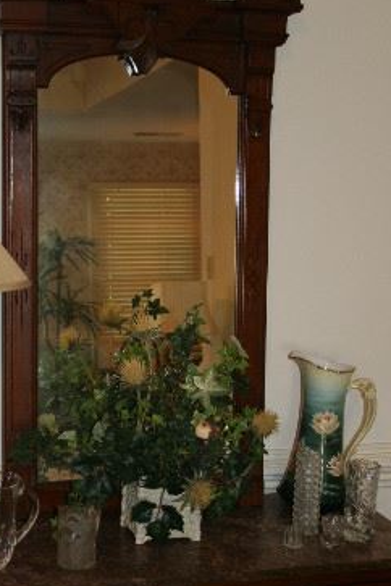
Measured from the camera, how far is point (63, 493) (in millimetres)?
2451

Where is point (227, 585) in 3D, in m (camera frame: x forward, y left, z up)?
(2.20, -0.06, -0.57)

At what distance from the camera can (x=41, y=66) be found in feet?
7.77

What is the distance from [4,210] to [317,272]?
75 cm

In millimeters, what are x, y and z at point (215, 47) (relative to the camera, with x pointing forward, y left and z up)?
(2506, -43, 523)

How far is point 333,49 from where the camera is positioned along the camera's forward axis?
2645 mm

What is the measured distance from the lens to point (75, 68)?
2.41m

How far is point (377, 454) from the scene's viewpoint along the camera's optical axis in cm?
279

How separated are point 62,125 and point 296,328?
0.72 meters

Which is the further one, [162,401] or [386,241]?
[386,241]

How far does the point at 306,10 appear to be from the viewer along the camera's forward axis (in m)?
2.62

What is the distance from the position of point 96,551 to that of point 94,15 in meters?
1.09

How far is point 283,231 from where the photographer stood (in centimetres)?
264

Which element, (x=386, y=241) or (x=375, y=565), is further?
(x=386, y=241)

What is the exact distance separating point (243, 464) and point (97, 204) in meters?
0.63

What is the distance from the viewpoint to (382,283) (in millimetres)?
2748

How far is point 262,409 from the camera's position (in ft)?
8.62

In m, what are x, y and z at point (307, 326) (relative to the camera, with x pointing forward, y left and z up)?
(2.69, -0.26, -0.08)

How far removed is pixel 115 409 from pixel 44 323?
272mm

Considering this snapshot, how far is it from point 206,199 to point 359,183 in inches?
15.9
